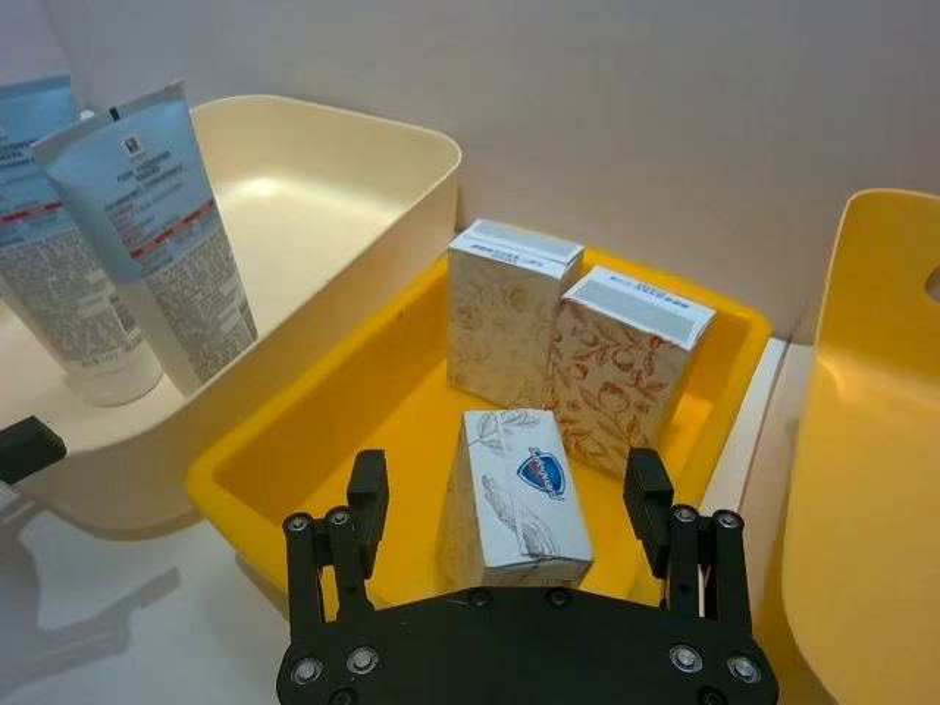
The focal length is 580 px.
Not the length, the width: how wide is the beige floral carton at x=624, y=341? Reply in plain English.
Edge to edge, the beige floral carton at x=624, y=341 spans 0.063 meters.

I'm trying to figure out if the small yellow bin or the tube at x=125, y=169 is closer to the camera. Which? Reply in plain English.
Measured from the camera, the closer of the small yellow bin and the tube at x=125, y=169 is the tube.

